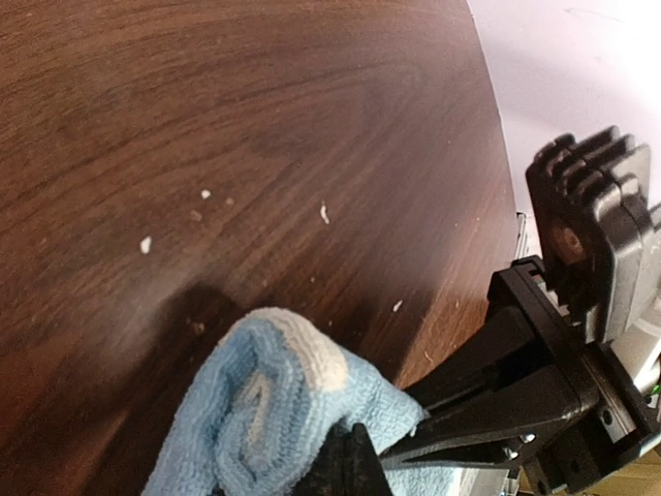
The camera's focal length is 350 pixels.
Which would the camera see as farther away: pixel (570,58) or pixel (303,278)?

pixel (570,58)

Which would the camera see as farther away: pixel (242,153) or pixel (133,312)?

pixel (242,153)

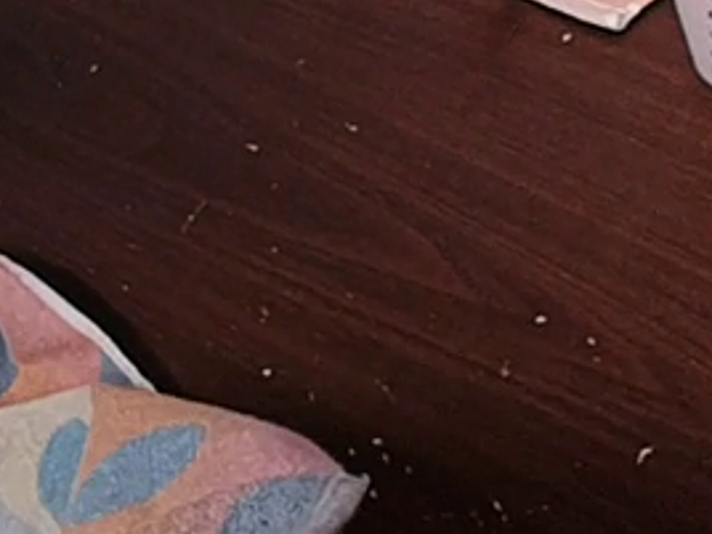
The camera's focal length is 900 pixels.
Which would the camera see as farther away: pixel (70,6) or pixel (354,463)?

pixel (70,6)

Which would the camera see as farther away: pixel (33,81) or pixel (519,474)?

pixel (33,81)

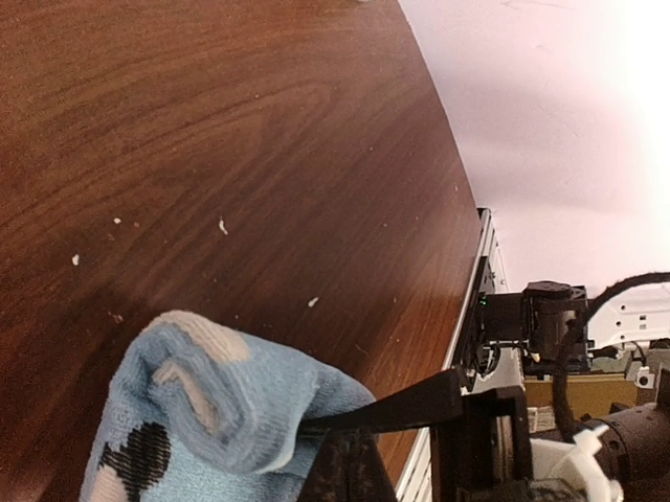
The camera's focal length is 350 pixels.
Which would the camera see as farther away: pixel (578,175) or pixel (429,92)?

pixel (578,175)

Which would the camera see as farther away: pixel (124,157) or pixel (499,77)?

pixel (499,77)

